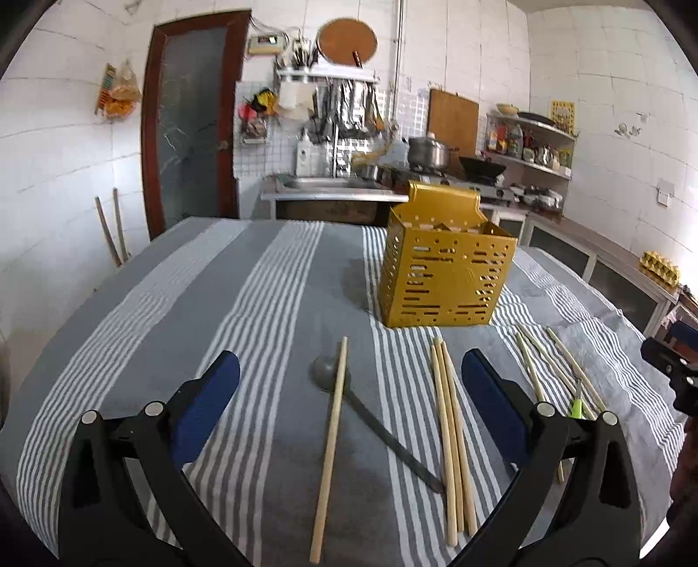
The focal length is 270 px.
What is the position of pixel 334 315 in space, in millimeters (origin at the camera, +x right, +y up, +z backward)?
(-17, -47, -336)

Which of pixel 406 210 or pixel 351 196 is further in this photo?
pixel 351 196

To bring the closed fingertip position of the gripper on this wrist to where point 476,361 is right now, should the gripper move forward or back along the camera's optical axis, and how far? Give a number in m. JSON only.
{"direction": "back", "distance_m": 0.035}

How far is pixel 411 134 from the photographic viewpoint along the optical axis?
1.558m

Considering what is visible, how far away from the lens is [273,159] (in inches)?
56.67

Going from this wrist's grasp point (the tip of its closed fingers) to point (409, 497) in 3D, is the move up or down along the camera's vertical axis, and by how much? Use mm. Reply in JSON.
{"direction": "down", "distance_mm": 122}

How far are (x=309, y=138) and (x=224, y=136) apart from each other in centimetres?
50.8

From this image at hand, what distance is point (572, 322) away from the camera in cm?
33.1

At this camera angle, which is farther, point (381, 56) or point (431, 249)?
point (381, 56)

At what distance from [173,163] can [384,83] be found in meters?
1.392

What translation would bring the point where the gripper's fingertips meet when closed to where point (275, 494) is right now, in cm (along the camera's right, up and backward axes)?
(-5.0, -11.5, -0.7)

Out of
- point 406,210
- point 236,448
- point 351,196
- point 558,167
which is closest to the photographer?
point 236,448

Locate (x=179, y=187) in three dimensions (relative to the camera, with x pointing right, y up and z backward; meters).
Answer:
(-1.048, 0.565, -1.369)

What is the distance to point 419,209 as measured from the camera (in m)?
0.334

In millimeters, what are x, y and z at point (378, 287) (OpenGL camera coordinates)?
(45, -14, -408)

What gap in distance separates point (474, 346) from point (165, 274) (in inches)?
18.53

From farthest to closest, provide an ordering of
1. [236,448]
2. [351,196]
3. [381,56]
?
[381,56]
[351,196]
[236,448]

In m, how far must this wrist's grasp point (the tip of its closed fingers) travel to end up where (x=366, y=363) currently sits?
0.150

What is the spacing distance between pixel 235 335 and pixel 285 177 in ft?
4.163

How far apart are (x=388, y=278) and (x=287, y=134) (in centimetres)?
140.6

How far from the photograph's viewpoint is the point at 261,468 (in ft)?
0.508

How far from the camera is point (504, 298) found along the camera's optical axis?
1.292 ft

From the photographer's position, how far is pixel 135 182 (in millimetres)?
1223

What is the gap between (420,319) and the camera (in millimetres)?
325

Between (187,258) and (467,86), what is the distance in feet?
6.785

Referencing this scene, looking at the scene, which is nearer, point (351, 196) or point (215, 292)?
point (215, 292)

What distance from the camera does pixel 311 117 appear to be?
1.334 m
